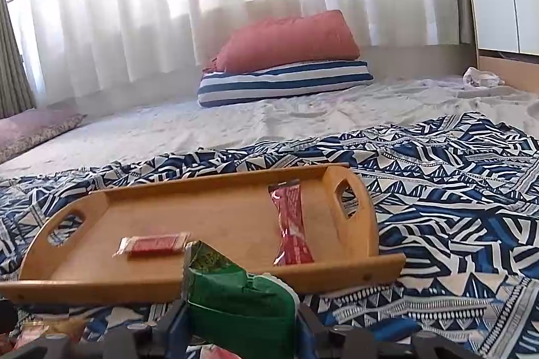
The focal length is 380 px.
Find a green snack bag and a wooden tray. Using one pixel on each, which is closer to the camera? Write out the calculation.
Green snack bag: at (244, 312), depth: about 12.9 cm
Wooden tray: at (230, 212), depth: about 44.5 cm
Depths: 12.9 < 44.5
Closer: green snack bag
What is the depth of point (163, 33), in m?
1.59
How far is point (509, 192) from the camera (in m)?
0.38
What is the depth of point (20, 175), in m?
0.91
